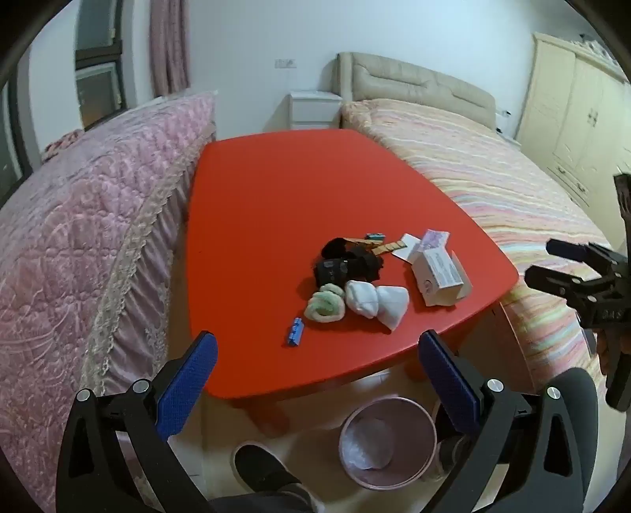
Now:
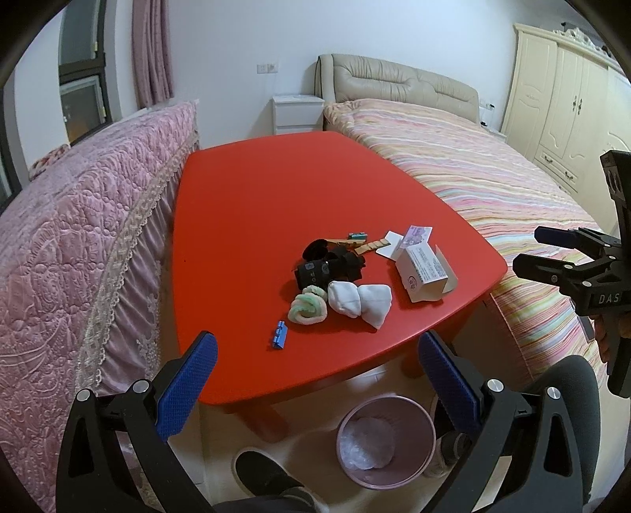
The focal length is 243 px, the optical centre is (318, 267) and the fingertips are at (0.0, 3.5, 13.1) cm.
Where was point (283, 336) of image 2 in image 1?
[299, 333]
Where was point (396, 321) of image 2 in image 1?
[410, 323]
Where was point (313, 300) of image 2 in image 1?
[331, 299]
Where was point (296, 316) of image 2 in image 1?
[313, 313]
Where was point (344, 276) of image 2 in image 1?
[362, 276]
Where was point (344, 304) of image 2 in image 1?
[362, 305]
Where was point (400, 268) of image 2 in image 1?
[416, 272]
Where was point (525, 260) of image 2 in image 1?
[537, 271]
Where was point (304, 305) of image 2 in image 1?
[322, 303]
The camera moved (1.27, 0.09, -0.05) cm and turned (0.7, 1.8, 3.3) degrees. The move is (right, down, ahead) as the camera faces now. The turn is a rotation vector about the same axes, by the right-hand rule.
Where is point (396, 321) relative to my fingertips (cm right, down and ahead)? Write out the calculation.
In image 1: (410, 323)
Lens distortion: too large to triangulate
Depth by eye ≈ 26.6 cm
Right of the camera ≈ 9.1 cm
Down from the camera ≈ 6.2 cm
From the fingertips = (right, down, depth) - fingertips = (9.1, 6.2, 26.6) - (0.0, 3.5, 13.1) = (9.1, 2.7, 13.5) cm
Is that point where the fingertips would close? no
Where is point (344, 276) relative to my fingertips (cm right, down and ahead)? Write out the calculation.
In image 1: (362, 276)
Lens distortion: small
With the camera's turn undone = (362, 276) rotated by (-0.7, -1.8, -3.3) degrees = (355, 277)
Parallax in x = 355 - 344 = 11 px
Pixels from centre = 355 - 318 = 37 px
Depth = (focal length * move right - pixels from centre * move ahead) / parallax = (243 * 1.27 - 37 * (-0.05)) / 11 = (308.61 - (-1.85)) / 11 = 310.46 / 11 = 28.2 cm
Right of the camera = (x - centre x) * depth / focal length = (344 - 318) * 28.2 / 243 = 3.0 cm
Down from the camera = (y - centre y) * depth / focal length = (276 - 267) * 28.2 / 243 = 1.0 cm
From the fingertips = (right, down, depth) - fingertips = (3.0, 1.0, 28.2) - (0.0, 3.5, 13.1) = (3.0, -2.5, 15.1) cm
Is that point where the fingertips would close? no
